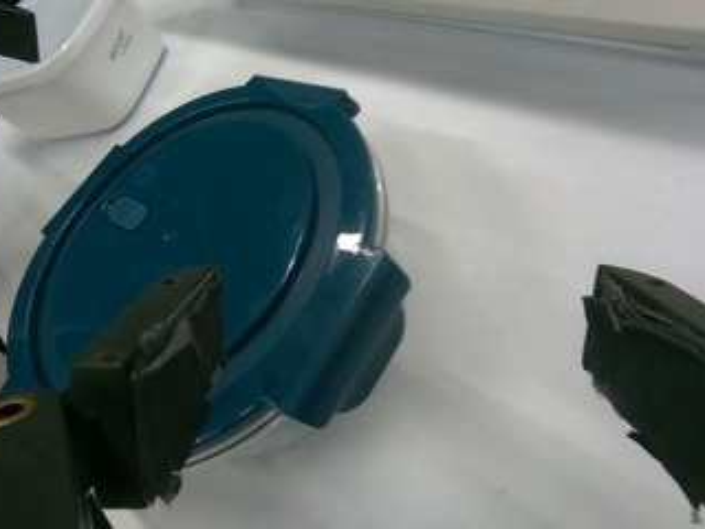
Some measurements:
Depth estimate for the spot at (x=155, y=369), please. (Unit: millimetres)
approximately 69 millimetres

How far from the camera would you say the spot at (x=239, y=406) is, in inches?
approximately 4.9 inches

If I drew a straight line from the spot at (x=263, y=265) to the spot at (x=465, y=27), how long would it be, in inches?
approximately 7.9 inches

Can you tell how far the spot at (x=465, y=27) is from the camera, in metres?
approximately 0.265 metres

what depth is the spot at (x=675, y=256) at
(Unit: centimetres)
approximately 16.8 centimetres

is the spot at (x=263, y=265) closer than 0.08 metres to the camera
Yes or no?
no

